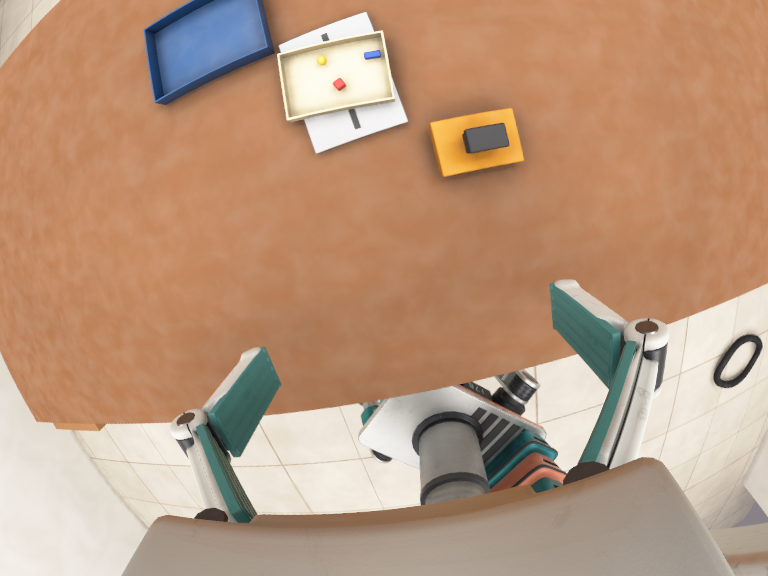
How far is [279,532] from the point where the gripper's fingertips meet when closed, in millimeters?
127

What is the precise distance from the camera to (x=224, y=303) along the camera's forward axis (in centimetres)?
48.8

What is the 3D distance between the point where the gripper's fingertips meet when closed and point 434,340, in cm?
32.7

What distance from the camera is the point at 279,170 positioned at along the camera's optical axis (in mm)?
425

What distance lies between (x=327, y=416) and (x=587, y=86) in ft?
5.22

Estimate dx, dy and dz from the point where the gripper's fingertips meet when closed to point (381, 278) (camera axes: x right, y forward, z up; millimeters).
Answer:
(-15, 293, 37)

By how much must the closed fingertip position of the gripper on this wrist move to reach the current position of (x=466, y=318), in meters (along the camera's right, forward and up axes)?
(0.101, 0.305, -0.017)

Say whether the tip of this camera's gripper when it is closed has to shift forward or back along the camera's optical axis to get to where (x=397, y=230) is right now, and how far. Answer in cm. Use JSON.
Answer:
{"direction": "forward", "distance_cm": 27.2}

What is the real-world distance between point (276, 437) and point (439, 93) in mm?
1729

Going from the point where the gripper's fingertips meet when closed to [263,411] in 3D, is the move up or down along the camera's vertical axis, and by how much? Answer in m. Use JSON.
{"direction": "down", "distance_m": 0.034}

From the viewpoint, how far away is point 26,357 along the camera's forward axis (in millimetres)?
580

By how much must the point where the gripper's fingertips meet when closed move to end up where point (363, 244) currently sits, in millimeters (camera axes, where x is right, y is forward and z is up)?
(-38, 280, 80)

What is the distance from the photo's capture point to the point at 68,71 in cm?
36.9

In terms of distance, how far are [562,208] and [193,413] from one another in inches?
18.00

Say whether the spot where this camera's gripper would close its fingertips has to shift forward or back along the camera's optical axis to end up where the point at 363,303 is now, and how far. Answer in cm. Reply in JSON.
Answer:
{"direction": "forward", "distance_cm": 30.6}

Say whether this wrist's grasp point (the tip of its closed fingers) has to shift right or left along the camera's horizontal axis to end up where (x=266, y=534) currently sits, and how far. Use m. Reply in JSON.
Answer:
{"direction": "left", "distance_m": 0.031}

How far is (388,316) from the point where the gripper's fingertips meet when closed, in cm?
31.0

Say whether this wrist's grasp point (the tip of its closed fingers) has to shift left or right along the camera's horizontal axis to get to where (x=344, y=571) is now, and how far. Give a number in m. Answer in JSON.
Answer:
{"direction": "left", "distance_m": 0.017}

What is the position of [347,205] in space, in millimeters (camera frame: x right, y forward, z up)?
(-46, 435, 103)

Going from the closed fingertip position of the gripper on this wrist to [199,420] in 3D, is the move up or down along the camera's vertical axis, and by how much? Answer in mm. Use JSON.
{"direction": "down", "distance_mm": 26}
